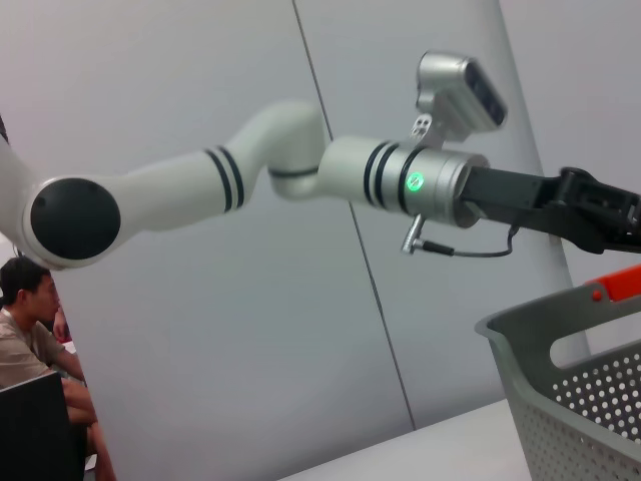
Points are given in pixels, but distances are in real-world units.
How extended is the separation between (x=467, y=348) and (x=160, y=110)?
1.710 ft

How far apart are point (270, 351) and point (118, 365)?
197mm

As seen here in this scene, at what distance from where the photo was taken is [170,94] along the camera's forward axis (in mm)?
776

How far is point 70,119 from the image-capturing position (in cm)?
77.0

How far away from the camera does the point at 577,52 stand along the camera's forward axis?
0.72 m

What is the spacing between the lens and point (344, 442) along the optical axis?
0.83 m

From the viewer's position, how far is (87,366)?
0.79m

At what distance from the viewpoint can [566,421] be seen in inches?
14.09

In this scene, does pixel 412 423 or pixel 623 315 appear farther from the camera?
pixel 412 423

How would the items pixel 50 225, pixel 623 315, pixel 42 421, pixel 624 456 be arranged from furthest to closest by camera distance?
pixel 42 421
pixel 623 315
pixel 50 225
pixel 624 456

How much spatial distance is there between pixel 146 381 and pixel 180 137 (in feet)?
1.05

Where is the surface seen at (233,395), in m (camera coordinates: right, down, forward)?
(-0.123, 0.202, 0.811)

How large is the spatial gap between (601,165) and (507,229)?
15.5 cm

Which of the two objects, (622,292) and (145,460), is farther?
(145,460)

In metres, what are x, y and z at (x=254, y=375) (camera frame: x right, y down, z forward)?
(-0.096, 0.177, 0.815)

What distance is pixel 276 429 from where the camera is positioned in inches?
32.30

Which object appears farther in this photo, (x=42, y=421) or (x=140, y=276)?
(x=140, y=276)

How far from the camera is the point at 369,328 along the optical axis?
83.4cm

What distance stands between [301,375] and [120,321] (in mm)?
249

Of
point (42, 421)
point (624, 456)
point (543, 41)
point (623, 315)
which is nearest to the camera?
point (624, 456)

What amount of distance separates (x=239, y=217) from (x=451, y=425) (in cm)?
39.2

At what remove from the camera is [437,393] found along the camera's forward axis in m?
0.85

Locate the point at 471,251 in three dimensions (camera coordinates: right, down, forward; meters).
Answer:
(0.201, 0.010, 0.842)
